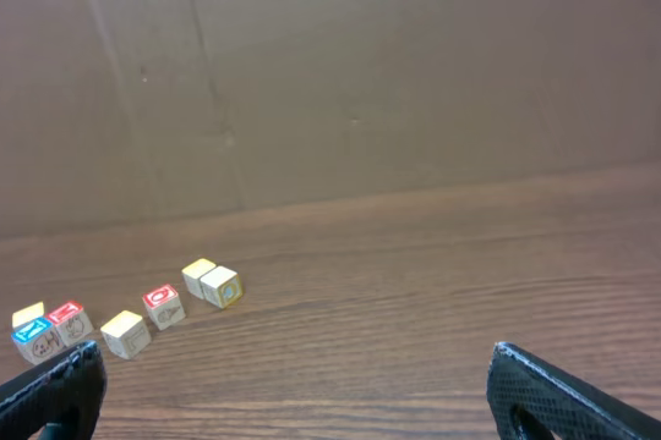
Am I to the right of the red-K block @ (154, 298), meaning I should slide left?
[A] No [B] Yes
B
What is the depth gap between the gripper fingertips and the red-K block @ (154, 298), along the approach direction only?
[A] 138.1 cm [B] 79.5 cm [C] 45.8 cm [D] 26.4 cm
D
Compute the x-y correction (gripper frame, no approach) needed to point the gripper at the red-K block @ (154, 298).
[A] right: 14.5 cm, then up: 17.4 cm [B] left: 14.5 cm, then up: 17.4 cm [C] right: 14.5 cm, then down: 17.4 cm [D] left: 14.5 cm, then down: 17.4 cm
D
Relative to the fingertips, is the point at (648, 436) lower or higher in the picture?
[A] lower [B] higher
A
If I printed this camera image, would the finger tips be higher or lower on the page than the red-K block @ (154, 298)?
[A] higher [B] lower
B
